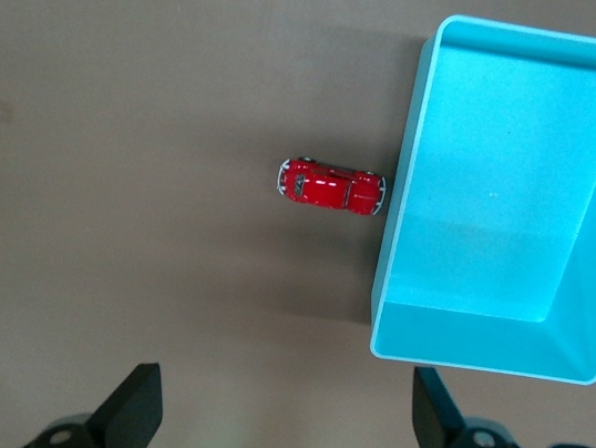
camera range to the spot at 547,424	563 millimetres
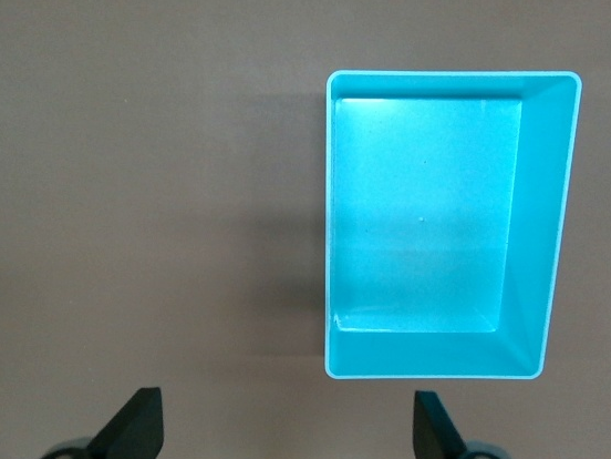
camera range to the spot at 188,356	577 millimetres
